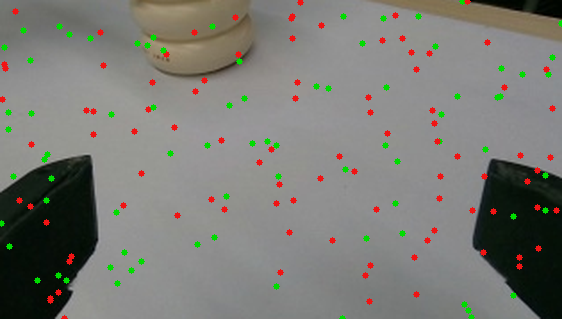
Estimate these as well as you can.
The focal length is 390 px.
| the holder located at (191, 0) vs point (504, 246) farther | The holder located at (191, 0). |
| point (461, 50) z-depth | 0.340 m. |
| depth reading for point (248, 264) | 0.201 m. |
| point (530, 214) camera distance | 0.075 m. |
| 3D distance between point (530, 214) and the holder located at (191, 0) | 0.266 m. |
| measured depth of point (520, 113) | 0.278 m. |
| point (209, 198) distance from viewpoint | 0.231 m. |
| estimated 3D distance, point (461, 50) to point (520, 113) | 0.088 m. |
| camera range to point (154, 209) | 0.226 m. |
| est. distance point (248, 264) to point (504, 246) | 0.138 m. |
